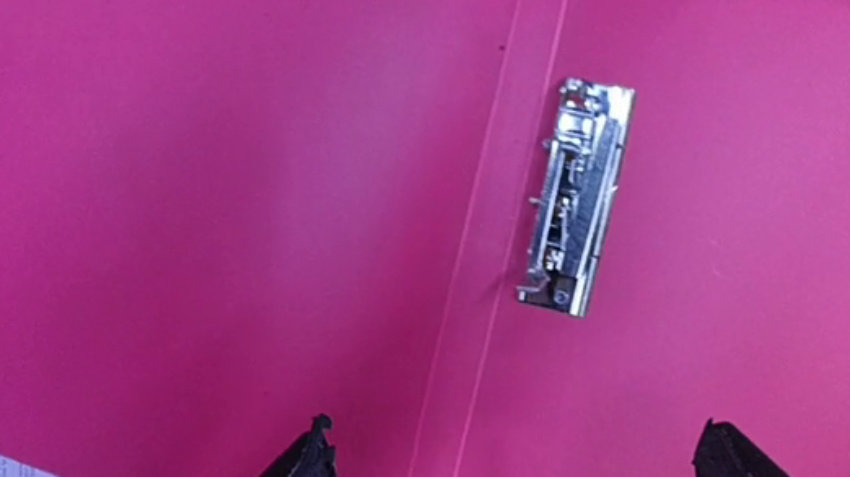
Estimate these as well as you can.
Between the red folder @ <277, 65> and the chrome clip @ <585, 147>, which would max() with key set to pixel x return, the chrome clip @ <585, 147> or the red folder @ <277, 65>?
the chrome clip
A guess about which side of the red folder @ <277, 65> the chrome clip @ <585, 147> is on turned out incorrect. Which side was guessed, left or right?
left
